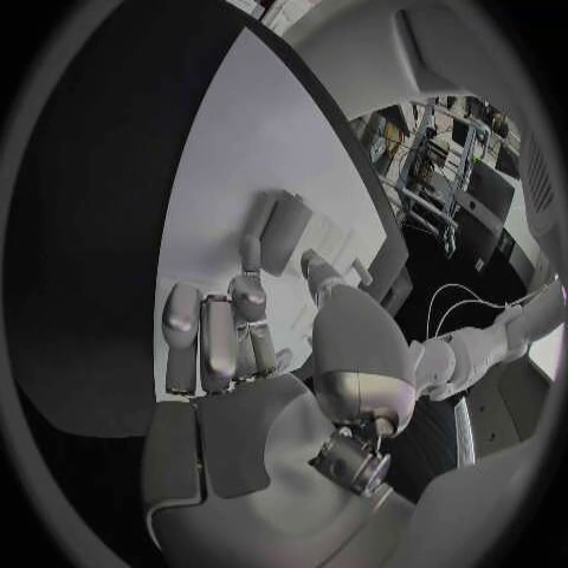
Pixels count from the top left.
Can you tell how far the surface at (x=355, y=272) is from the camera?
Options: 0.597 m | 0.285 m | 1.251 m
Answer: 0.285 m
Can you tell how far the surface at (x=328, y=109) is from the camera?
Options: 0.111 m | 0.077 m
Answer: 0.111 m
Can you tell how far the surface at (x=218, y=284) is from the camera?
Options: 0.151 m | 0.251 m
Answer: 0.151 m
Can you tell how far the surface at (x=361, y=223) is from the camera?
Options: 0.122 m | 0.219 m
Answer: 0.219 m
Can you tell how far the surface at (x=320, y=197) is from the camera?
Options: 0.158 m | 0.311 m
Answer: 0.158 m
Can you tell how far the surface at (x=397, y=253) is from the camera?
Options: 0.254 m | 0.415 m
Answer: 0.415 m
